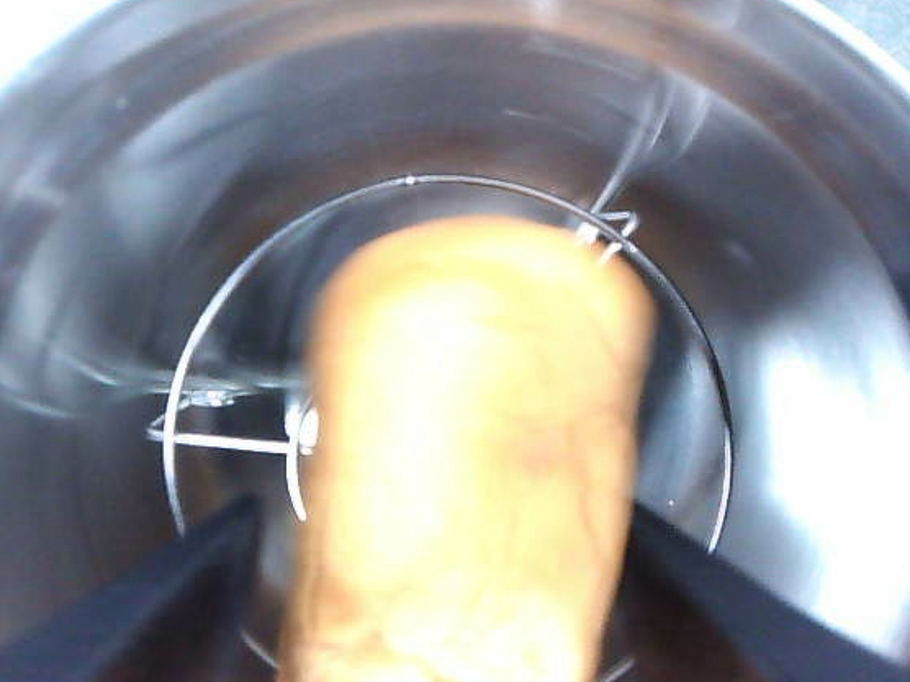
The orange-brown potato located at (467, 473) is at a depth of 9 cm.
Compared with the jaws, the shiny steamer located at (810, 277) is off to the right.
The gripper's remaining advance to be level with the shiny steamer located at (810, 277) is 2 cm.
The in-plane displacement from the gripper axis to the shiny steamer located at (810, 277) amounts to 7 cm right and 4 cm up.
